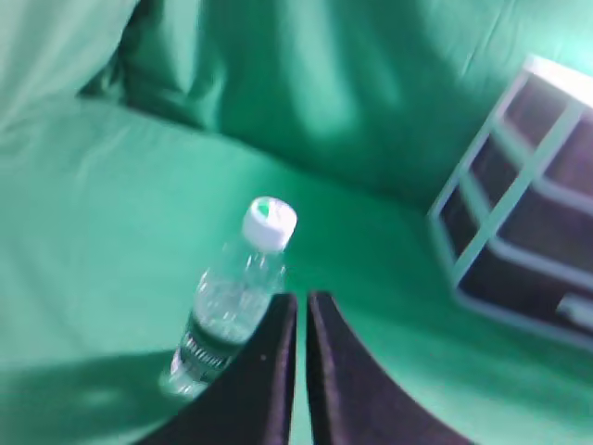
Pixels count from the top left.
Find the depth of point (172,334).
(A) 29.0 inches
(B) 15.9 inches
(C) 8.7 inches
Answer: (B) 15.9 inches
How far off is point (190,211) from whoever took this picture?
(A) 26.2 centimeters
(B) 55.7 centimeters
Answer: (B) 55.7 centimeters
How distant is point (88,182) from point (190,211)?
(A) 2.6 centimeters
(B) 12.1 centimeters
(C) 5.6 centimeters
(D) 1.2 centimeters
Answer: (B) 12.1 centimeters
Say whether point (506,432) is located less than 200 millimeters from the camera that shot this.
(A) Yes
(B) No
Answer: (B) No
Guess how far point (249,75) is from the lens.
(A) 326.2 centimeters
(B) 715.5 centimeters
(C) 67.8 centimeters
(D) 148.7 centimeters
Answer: (C) 67.8 centimeters
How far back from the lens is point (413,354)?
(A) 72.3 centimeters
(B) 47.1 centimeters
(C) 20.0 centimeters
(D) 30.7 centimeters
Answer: (B) 47.1 centimeters
